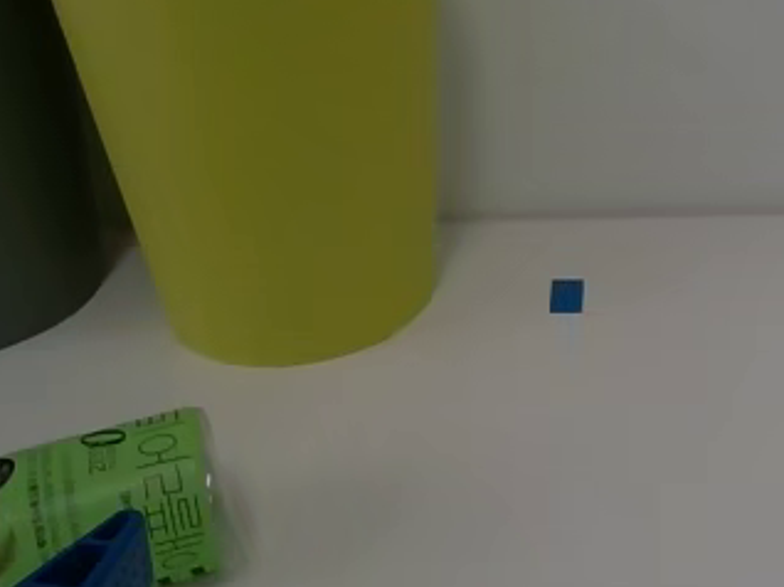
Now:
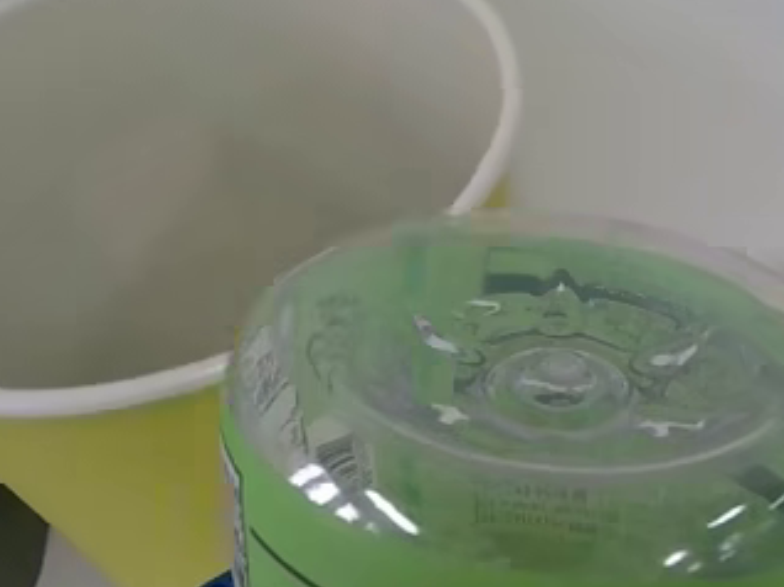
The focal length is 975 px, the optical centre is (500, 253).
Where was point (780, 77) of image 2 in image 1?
[674, 18]
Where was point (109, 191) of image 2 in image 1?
hidden
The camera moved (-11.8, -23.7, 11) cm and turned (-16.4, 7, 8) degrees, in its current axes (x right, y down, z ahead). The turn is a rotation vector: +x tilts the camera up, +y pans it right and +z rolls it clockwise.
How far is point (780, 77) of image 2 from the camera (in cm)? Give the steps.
Same point in image 1: (674, 18)
Lens distortion: small
Corrected for the turn = (674, 18) rotated by (16.4, -7, -8) degrees = (508, -320)
Disparity in y = -320 - 77 = -397 px
Pixels from centre = -320 - 253 = -573 px
Depth = (focal length * move down - pixels from centre * move ahead) / disparity = (975 * (-23.7) - (-573) * 11) / (-397) = (-23107.5 - (-6303)) / (-397) = -16804.5 / (-397) = 42.3 cm
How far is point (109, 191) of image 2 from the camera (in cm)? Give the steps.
Same point in image 1: hidden, so can't triangulate
Depth by eye ~ 38.1 cm
